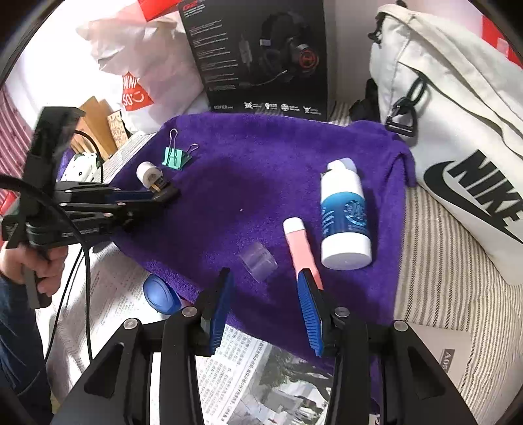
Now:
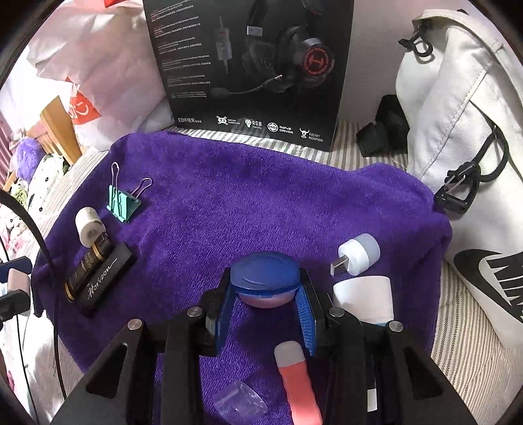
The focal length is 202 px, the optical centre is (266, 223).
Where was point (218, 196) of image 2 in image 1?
[248, 149]
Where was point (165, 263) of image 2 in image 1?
[211, 188]
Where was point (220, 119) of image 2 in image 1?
[246, 105]
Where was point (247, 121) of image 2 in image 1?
[267, 104]
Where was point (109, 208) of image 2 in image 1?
[164, 163]
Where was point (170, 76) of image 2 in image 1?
[208, 74]
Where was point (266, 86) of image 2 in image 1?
[277, 78]
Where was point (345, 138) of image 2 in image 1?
[340, 113]
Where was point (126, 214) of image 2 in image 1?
[180, 164]
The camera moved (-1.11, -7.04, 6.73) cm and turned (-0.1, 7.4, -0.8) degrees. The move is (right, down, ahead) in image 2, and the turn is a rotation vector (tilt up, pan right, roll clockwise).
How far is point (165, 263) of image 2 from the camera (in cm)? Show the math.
Match in image 1: (211, 188)
Lens distortion: too large to triangulate
Estimated depth ~ 13.6 cm
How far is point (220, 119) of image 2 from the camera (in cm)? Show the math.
Match in image 1: (246, 105)
Lens distortion: too large to triangulate
Estimated depth ~ 21.1 cm
